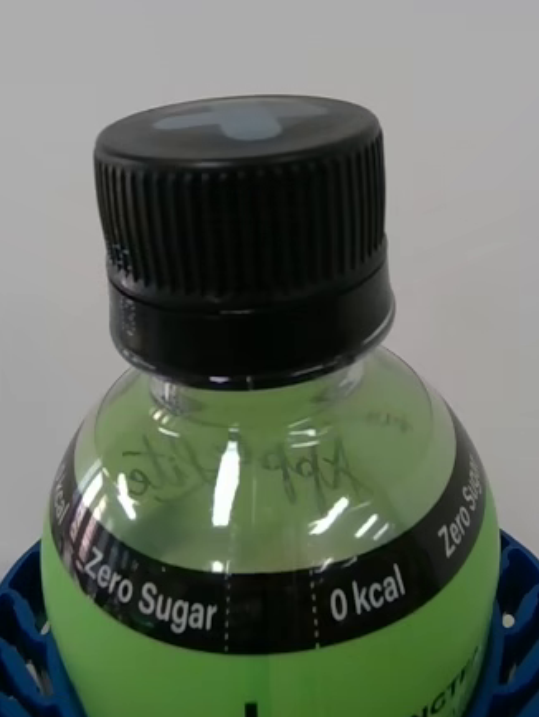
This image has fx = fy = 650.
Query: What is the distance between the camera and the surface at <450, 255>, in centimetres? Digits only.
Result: 26.8
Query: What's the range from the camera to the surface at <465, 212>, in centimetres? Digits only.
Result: 26.0
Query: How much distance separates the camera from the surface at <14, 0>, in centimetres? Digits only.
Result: 29.2
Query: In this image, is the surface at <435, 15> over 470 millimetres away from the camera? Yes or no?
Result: no
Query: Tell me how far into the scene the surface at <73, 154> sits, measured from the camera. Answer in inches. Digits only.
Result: 12.3
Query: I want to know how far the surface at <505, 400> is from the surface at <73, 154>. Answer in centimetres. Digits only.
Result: 23.4
